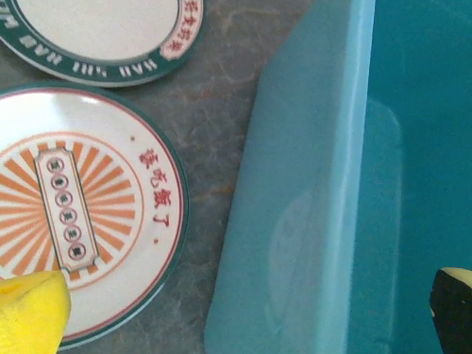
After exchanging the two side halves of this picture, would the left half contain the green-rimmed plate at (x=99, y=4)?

no

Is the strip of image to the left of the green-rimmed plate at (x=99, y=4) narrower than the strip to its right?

yes

